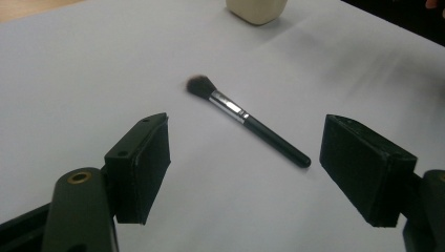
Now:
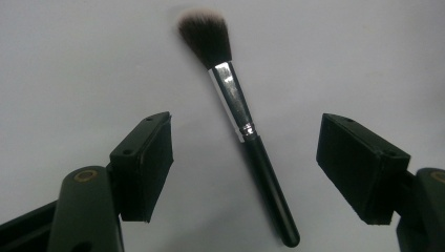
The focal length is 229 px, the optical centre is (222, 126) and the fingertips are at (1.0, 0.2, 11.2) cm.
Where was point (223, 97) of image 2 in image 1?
[223, 107]
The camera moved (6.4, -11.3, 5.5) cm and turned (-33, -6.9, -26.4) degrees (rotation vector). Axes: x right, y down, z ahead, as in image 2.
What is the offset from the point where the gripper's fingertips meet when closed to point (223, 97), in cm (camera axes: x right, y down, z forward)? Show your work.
Same point in image 1: (223, 107)
Lens distortion: small
With the camera's turn undone = (223, 107) rotated by (33, 6.9, 26.4) degrees = (301, -36)
Disparity in y = -36 - 97 = -133 px
Pixels from centre = -36 - 126 = -162 px
Depth = (focal length * move down - pixels from centre * move ahead) / disparity = (229 * (-11.3) - (-162) * 5.5) / (-133) = (-2587.7 - (-891)) / (-133) = -1696.7 / (-133) = 12.8 cm
Right of the camera = (x - centre x) * depth / focal length = (223 - 222) * 12.8 / 229 = 0.1 cm
Down from the camera = (y - centre y) * depth / focal length = (97 - 126) * 12.8 / 229 = -1.6 cm
From the fingertips = (right, down, depth) - fingertips = (0.1, -1.6, 12.8) - (1.0, 0.2, 11.2) = (-0.9, -1.8, 1.6) cm
Between the fingers? no
